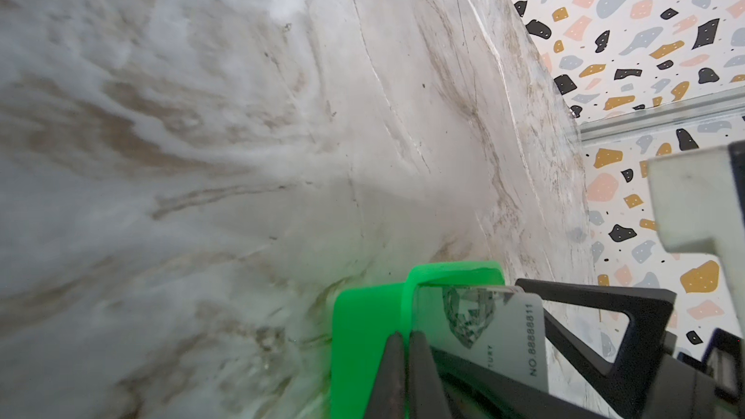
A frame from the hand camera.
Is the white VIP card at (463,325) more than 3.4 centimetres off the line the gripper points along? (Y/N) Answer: N.
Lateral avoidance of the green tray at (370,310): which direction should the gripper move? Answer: Right.
